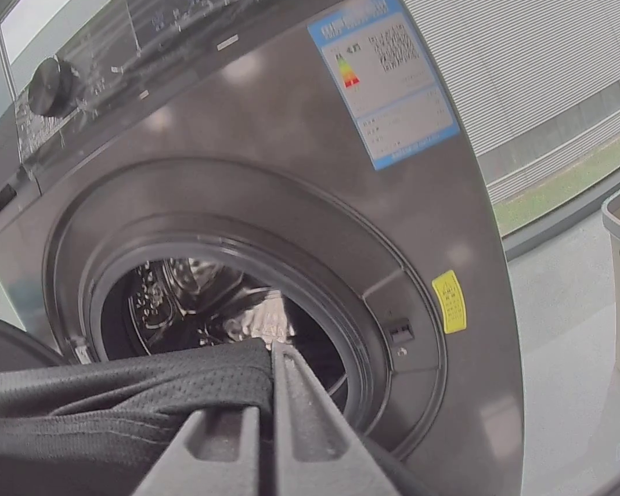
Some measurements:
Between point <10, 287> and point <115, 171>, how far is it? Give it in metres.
0.299
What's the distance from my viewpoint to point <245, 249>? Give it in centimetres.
24.4
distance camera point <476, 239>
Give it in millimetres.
219
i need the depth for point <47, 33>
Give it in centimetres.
82.1
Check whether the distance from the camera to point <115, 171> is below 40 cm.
Yes.
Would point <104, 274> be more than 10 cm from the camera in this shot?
Yes.
